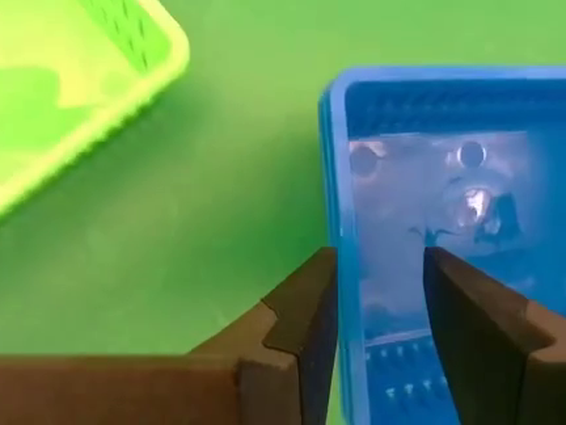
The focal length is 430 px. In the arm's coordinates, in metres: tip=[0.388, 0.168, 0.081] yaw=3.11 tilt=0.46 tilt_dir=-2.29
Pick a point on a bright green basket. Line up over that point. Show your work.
Bright green basket: at (54, 49)
Spot straight below the gripper: (311, 236)
Gap right in the picture: about -0.098 m
Gap up in the picture: about 0.073 m
Picture right, in the arm's axes = (cos(yaw), sin(yaw)) = (cos(3.11), sin(3.11)) = (-1.000, 0.032)
Picture up, in the arm's axes = (-sin(yaw), cos(yaw)) = (-0.032, -1.000)
Move = gap right * picture right + gap up * picture up = -0.098 * (-1.000, 0.032) + 0.073 * (-0.032, -1.000) = (0.096, -0.076) m
New position = tip + move = (0.388, 0.168) + (0.096, -0.076) = (0.484, 0.092) m
Length of the move = sqrt(0.096^2 + (-0.076)^2) = 0.122 m
Lined up before moving (within 0.02 m)? 0.122 >= 0.02, so no
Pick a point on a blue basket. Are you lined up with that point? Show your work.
Blue basket: at (552, 169)
Spot straight below the gripper: (311, 236)
Gap right in the picture: about 0.109 m
Gap up in the picture: about 0.028 m
Picture right, in the arm's axes = (cos(yaw), sin(yaw)) = (cos(3.11), sin(3.11)) = (-1.000, 0.032)
Picture up, in the arm's axes = (-sin(yaw), cos(yaw)) = (-0.032, -1.000)
Move = gap right * picture right + gap up * picture up = 0.109 * (-1.000, 0.032) + 0.028 * (-0.032, -1.000) = (-0.110, -0.025) m
New position = tip + move = (0.388, 0.168) + (-0.110, -0.025) = (0.278, 0.143) m
Length of the move = sqrt((-0.110)^2 + (-0.025)^2) = 0.113 m
Lined up (within 0.02 m)? 0.113 >= 0.02, so no
